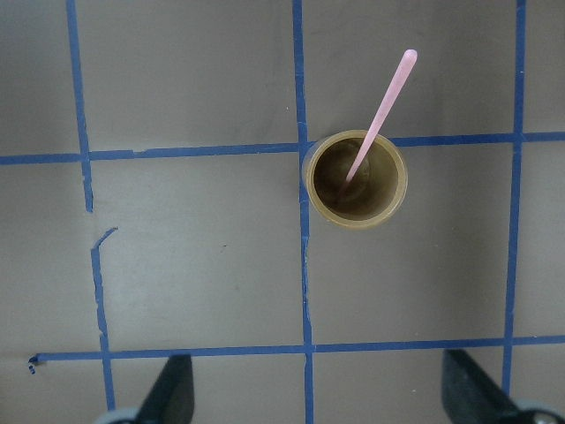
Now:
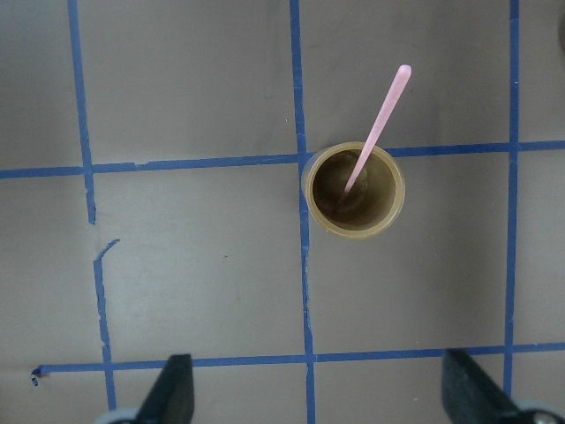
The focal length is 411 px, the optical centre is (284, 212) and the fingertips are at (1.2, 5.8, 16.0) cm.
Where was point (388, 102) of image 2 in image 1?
[393, 88]
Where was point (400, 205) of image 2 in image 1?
[402, 195]
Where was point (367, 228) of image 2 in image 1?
[368, 218]
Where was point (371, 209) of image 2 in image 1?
[372, 199]
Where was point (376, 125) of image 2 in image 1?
[380, 112]
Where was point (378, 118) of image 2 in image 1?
[382, 105]
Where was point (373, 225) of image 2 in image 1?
[375, 215]
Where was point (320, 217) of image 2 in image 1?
[321, 207]
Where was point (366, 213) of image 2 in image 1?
[368, 203]
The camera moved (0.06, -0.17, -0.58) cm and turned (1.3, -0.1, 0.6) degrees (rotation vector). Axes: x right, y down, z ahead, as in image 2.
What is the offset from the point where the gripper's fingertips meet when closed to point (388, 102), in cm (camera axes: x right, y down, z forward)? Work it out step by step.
Same point in image 1: (393, 88)
Lens distortion: small
Corrected for the turn = (393, 88) rotated by (-1.3, 0.1, -0.6) degrees = (392, 97)
Disparity in y = 97 − 102 = -5 px, too small to triangulate
Depth by eye ≈ 27.1 cm
Right of the camera = (x − centre x) × depth / focal length = (388 − 284) × 27.1 / 411 = 6.9 cm
Down from the camera = (y − centre y) × depth / focal length = (102 − 212) × 27.1 / 411 = -7.3 cm
Offset = (right, down, depth) − fingertips = (6.9, -7.3, 27.1) − (1.2, 5.8, 16.0) = (5.7, -13.1, 11.1) cm
Between the fingers? no
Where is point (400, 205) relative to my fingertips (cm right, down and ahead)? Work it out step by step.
Same point in image 1: (402, 195)
Lens distortion: small
Corrected for the turn = (402, 195) rotated by (-1.3, 0.1, -0.6) degrees = (403, 203)
Disparity in x = 403 − 400 = 3 px, too small to triangulate
Depth by eye ≈ 33.7 cm
Right of the camera = (x − centre x) × depth / focal length = (400 − 284) × 33.7 / 411 = 9.5 cm
Down from the camera = (y − centre y) × depth / focal length = (205 − 212) × 33.7 / 411 = -0.6 cm
Offset = (right, down, depth) − fingertips = (9.5, -0.6, 33.7) − (1.2, 5.8, 16.0) = (8.3, -6.4, 17.7) cm
Between the fingers? no
